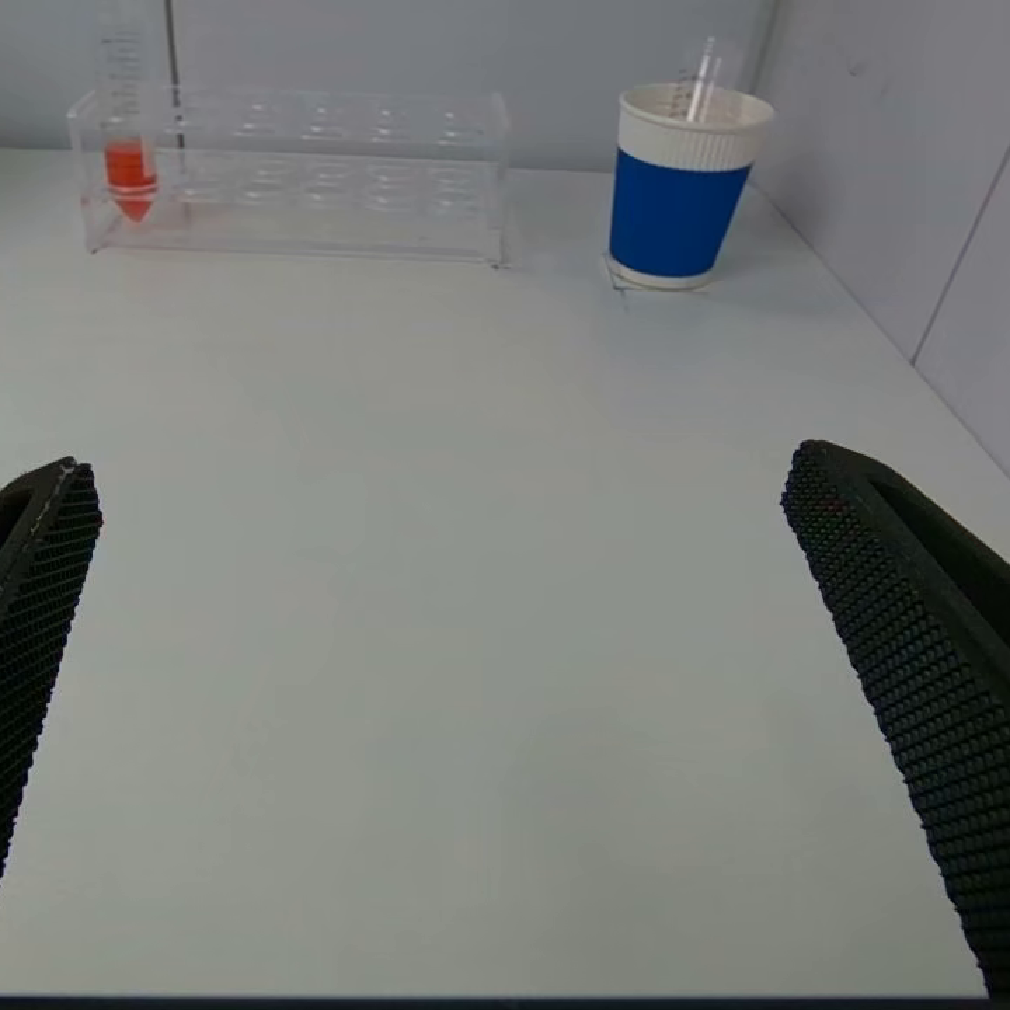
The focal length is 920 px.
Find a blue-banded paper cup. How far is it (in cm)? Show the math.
Pixel: (685, 159)
Opposite edges: (682, 288), (696, 122)
Size in the image = sqrt((696 - 682)^2 + (288 - 122)^2) = 167 px
Physical size: about 8.9 cm
Depth = focal length * physical size / size in the image = 920 * 8.9 / 167 = 49.0 cm
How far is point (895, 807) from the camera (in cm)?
24.8
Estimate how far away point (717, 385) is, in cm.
42.4
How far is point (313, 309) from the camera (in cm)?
46.8
